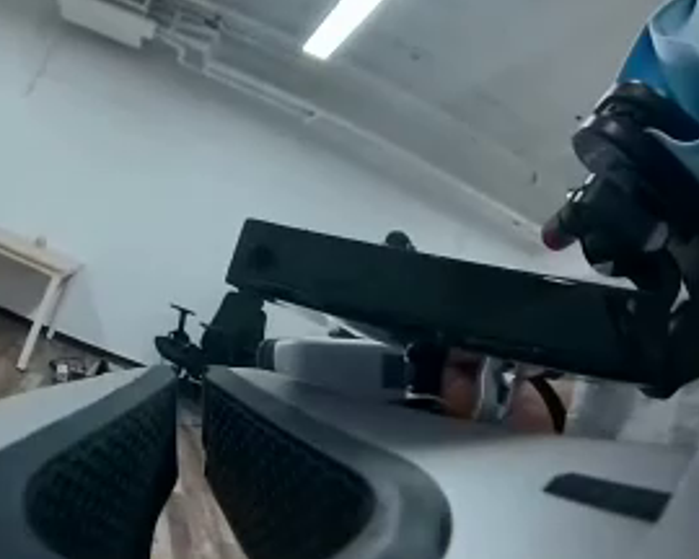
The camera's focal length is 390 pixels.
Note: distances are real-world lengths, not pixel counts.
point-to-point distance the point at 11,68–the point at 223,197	2.47 m
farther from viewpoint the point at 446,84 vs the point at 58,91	The point at 446,84
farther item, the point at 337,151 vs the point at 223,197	The point at 337,151
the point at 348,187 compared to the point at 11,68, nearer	The point at 11,68
